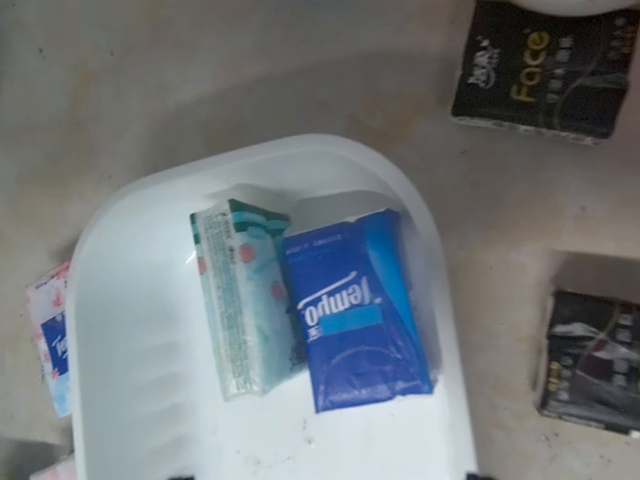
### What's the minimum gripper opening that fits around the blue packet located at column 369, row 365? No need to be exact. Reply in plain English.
45 mm, roughly.

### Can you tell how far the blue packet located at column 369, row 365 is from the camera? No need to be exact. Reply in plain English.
It's 174 mm away.

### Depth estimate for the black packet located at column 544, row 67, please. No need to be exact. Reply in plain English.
About 176 mm from the camera.

